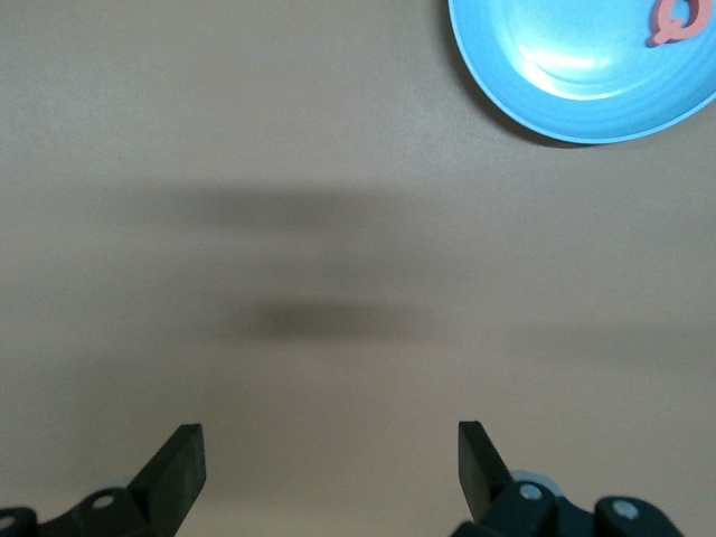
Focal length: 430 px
- What side-to-side motion aligns the claw with the blue plate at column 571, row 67?
- right 151 millimetres
- If the gripper moves 80 millimetres in the direction it points, is it still short of the blue plate, or not? Yes or no?
- yes
- Do the fingers need to come up or go down in the wrist cam's view to aim at the blue plate?
- up
